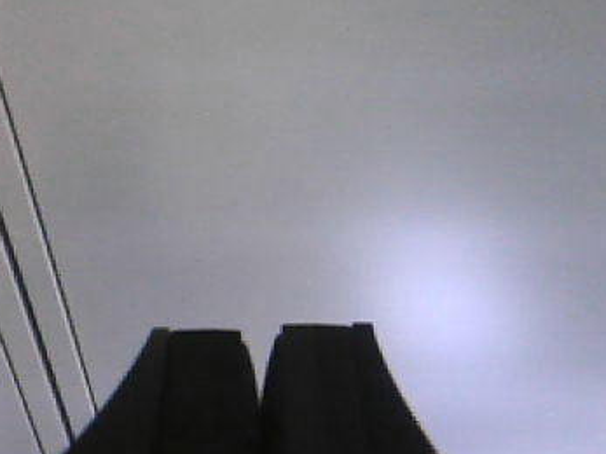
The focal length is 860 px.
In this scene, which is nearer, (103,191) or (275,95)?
(275,95)

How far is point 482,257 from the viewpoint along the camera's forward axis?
587 mm

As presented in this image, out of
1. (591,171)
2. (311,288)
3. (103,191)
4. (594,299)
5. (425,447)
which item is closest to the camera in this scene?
(425,447)

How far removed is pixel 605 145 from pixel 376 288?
0.567ft

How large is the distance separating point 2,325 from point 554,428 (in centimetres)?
44.3

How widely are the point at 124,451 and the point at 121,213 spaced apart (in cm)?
45.3

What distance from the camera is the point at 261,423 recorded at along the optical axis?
0.093 m

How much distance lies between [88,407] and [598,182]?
385 millimetres

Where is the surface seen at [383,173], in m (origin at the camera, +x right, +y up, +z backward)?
(0.049, 0.033, -0.527)

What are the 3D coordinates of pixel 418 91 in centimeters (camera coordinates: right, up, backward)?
(6.6, 7.7, -49.1)

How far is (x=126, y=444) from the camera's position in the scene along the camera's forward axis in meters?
0.085

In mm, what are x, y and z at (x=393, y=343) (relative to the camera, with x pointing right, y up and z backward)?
(65, -83, -633)

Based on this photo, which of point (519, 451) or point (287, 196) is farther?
point (519, 451)

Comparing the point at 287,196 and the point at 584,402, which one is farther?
the point at 584,402

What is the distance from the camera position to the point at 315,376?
9.9 cm

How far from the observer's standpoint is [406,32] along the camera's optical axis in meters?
0.463

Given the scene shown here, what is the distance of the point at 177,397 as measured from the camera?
0.095 meters

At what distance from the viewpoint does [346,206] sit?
0.542 metres

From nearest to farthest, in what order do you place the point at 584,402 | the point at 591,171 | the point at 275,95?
1. the point at 275,95
2. the point at 591,171
3. the point at 584,402

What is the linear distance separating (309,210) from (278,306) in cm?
8.6

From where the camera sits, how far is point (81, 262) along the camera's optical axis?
546mm

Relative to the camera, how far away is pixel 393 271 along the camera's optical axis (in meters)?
0.585

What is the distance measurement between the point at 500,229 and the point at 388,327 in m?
0.109
